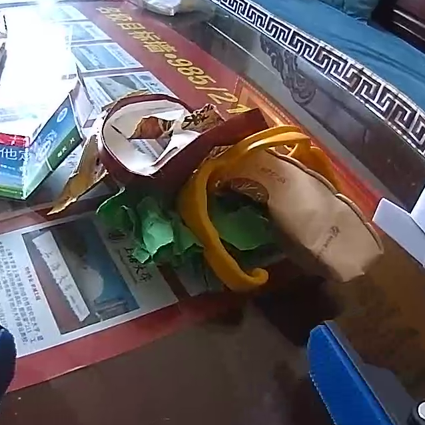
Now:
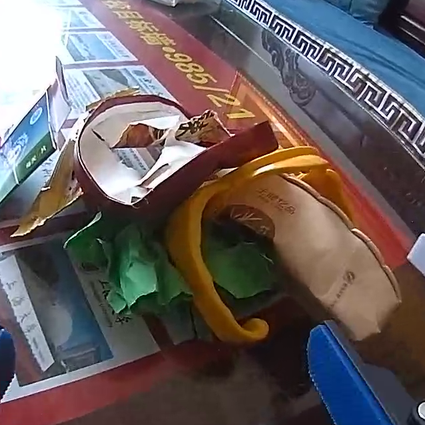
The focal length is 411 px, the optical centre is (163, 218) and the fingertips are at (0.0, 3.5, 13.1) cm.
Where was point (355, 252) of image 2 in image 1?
[339, 212]
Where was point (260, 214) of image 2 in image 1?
[255, 184]
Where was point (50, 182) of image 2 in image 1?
[77, 170]
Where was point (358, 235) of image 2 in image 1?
[342, 199]
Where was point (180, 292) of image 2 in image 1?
[192, 244]
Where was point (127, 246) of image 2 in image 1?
[147, 212]
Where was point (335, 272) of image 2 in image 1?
[322, 227]
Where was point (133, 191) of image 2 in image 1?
[149, 169]
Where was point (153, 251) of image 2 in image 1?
[168, 215]
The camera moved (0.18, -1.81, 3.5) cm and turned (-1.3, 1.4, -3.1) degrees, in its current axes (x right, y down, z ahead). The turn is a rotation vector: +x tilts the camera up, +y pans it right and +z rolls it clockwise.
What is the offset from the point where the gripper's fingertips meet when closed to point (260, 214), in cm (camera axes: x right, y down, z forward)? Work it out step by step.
Same point in image 1: (255, 184)
Lens distortion: small
Without the rotation = (255, 184) rotated by (1.3, -1.4, 3.1) degrees = (247, 180)
Disparity in y = 180 - 214 = -34 px
Pixels from centre = 180 - 218 = -38 px
Depth = (focal length * move down - pixels from centre * move ahead) / disparity = (411 * (-1.81) - (-38) * 3.5) / (-34) = (-743.91 - (-133)) / (-34) = -610.91 / (-34) = 18.0 cm
Right of the camera = (x - centre x) * depth / focal length = (260 - 163) * 18.0 / 411 = 4.2 cm
Down from the camera = (y - centre y) * depth / focal length = (214 - 218) * 18.0 / 411 = -0.2 cm
From the fingertips = (right, down, depth) - fingertips = (4.2, -0.2, 18.0) - (0.0, 3.5, 13.1) = (4.2, -3.7, 4.9) cm
Between the fingers? no
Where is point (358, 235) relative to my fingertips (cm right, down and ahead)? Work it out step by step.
Same point in image 1: (342, 199)
Lens distortion: significant, but it mostly cancels in the depth
Without the rotation = (342, 199) rotated by (1.3, -1.4, 3.1) degrees = (331, 199)
Disparity in y = 199 - 235 = -36 px
Pixels from centre = 199 - 218 = -19 px
Depth = (focal length * move down - pixels from centre * move ahead) / disparity = (411 * (-1.81) - (-19) * 3.5) / (-36) = (-743.91 - (-66.5)) / (-36) = -677.41 / (-36) = 18.8 cm
Right of the camera: about 9.7 cm
Down from the camera: about 0.9 cm
From the fingertips = (right, down, depth) - fingertips = (9.7, 0.9, 18.8) - (0.0, 3.5, 13.1) = (9.7, -2.6, 5.7) cm
Between the fingers? no
